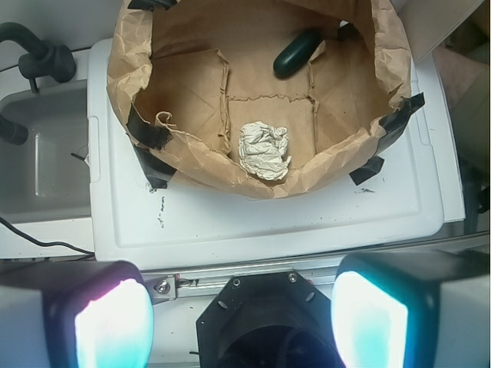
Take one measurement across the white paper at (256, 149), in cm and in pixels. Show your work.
True span ~ 5.0 cm
Opposite edges: (237, 147), (285, 154)
Span in the image = sqrt((285 - 237)**2 + (154 - 147)**2) = 49 px
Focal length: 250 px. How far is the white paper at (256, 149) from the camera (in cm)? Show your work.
Distance from the camera = focal length * true span / span in the image = 250 * 5.0 / 49 = 25.5 cm
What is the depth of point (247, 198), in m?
0.290
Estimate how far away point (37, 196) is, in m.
0.349
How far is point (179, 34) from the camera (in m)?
0.290
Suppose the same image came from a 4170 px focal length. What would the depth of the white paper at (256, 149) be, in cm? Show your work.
Distance from the camera = focal length * true span / span in the image = 4170 * 5.0 / 49 = 425.5 cm
